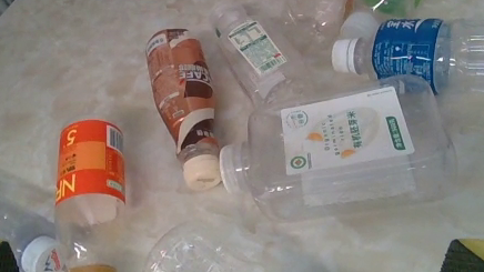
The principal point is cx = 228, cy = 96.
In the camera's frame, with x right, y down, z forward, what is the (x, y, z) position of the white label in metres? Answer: (0.085, 0.036, 0.302)
